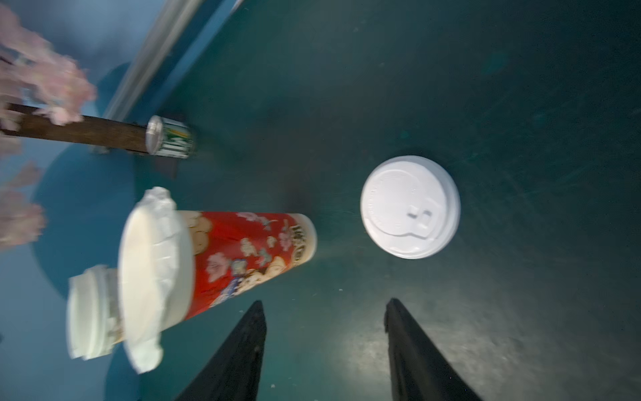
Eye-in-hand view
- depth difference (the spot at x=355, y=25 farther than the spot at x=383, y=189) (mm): 47
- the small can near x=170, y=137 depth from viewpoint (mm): 451
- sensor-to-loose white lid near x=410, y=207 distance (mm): 204
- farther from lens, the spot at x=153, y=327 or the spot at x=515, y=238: spot at x=515, y=238
